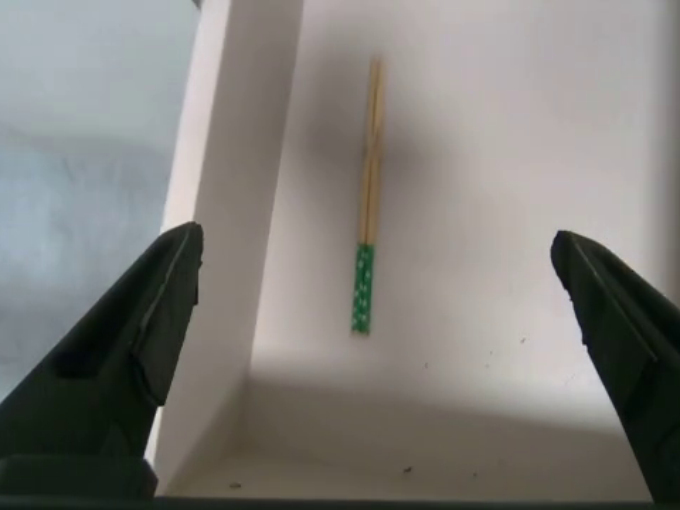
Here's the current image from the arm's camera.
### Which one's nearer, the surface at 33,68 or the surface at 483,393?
The surface at 483,393, by the look of it.

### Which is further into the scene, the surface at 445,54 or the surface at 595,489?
The surface at 445,54, by depth.

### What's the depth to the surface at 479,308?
Roughly 35.8 cm from the viewpoint.

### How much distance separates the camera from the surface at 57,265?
About 86.0 cm.

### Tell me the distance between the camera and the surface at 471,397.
Roughly 34.8 cm.

